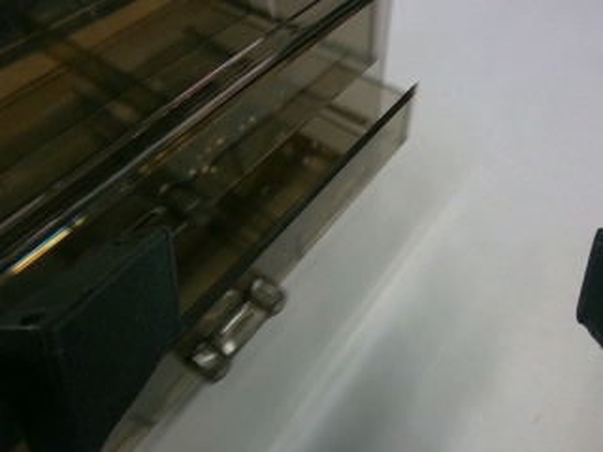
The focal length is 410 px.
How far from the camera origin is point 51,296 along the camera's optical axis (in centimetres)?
6.7

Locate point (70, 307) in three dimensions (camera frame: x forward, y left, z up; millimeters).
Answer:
(65, 34, -12)

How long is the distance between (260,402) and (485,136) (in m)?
0.19

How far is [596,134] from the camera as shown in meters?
0.23

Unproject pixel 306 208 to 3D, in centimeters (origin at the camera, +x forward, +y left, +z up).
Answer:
(17.4, -0.2, 0.8)

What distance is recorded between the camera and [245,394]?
167 millimetres

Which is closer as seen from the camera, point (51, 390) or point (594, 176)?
point (51, 390)

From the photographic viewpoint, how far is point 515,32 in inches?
11.34

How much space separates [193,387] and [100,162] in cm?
10.5

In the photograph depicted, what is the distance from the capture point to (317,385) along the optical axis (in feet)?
0.55

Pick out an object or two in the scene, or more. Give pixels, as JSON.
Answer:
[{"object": "small metal drawer handle", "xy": [232, 326]}, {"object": "drawer fronts", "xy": [251, 177]}]

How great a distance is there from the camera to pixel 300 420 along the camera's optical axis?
159mm

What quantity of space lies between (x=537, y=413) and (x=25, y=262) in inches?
6.89

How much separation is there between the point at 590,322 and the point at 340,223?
0.14 m

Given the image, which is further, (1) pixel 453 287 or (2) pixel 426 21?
(2) pixel 426 21

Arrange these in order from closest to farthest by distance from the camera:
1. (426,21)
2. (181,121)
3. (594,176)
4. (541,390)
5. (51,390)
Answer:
(51,390), (181,121), (541,390), (594,176), (426,21)

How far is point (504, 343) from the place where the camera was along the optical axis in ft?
0.55

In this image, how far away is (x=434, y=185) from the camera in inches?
8.52
